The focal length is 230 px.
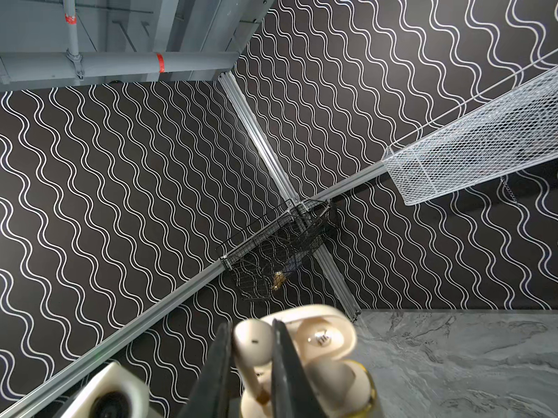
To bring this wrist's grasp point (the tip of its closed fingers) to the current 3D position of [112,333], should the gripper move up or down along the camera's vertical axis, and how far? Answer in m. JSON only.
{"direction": "down", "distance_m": 0.186}

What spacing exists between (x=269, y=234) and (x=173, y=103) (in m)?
0.486

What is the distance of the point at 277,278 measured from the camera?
58.9 cm

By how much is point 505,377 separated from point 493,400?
0.051m

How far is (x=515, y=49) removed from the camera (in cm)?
46.1

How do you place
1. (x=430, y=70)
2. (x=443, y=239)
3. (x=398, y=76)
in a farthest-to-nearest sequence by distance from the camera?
(x=443, y=239) → (x=398, y=76) → (x=430, y=70)

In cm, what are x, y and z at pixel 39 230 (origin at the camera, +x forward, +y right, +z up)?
(40.9, -47.4, -4.1)

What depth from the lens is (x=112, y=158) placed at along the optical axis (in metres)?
0.529

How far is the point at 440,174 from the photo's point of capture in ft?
1.541

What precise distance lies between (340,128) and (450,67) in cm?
25.4

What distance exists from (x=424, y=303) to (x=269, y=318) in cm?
78.2

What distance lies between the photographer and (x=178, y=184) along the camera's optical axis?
2.042 feet

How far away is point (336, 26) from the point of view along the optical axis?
2.001ft

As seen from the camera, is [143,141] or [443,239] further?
[443,239]

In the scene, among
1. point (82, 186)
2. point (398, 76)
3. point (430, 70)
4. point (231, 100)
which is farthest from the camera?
point (231, 100)

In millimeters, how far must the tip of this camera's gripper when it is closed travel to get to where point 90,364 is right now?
501

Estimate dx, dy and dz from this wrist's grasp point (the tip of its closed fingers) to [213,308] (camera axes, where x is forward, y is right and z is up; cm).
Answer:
(50.0, -15.9, -19.2)

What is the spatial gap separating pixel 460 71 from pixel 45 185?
0.878m

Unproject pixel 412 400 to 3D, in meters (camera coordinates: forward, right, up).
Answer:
(0.503, 0.257, -0.351)

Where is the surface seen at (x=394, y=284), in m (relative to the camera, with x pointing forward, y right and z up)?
(0.774, 0.349, -0.216)

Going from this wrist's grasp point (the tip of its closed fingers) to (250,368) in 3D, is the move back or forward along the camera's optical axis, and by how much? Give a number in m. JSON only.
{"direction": "back", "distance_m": 0.023}

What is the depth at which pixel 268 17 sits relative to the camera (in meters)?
0.705

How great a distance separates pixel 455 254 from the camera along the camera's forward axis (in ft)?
2.104

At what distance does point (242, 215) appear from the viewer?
0.736 meters

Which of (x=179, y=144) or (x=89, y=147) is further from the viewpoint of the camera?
(x=179, y=144)

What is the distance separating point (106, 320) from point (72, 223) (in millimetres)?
204

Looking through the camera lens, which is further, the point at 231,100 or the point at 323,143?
the point at 231,100
